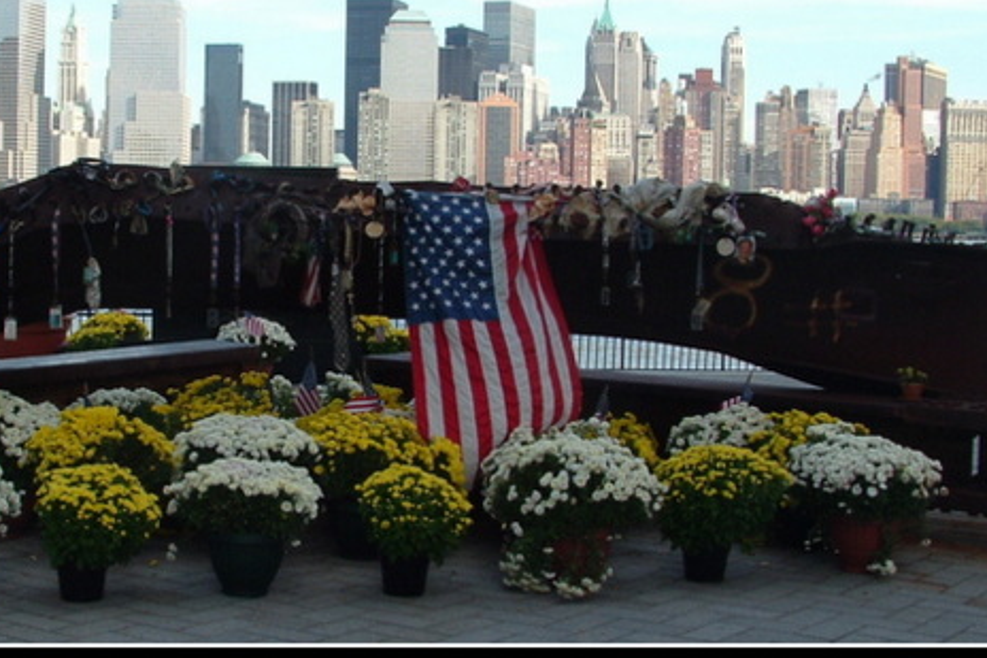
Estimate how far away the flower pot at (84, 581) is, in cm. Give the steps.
Opposite edges: (56, 583), (106, 583)
True size ≈ 28.5 cm
Apparent size = 106 - 56 = 50 px
Focal length ≈ 1670 px
Distance = focal length × true size / apparent size = 1670 × 28.5 / 50 = 951.9 cm
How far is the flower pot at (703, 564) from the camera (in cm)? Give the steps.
Opposite edges: (681, 554), (730, 554)
True size ≈ 30.5 cm
Apparent size = 730 - 681 = 49 px
Distance = focal length × true size / apparent size = 1670 × 30.5 / 49 = 1039.5 cm
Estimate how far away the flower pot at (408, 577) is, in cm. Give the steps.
Opposite edges: (380, 577), (428, 577)
True size ≈ 28.0 cm
Apparent size = 428 - 380 = 48 px
Distance = focal length × true size / apparent size = 1670 × 28.0 / 48 = 974.2 cm
